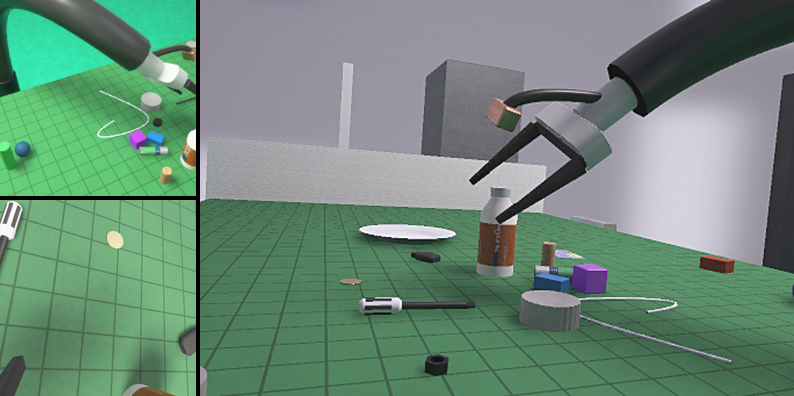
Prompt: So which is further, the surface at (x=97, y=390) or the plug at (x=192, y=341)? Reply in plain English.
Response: The plug at (x=192, y=341).

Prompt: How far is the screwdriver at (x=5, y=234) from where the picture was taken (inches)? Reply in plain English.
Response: The depth is 7 inches.

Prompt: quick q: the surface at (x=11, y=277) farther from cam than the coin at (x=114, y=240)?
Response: No.

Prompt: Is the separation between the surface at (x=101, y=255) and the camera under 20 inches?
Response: Yes.

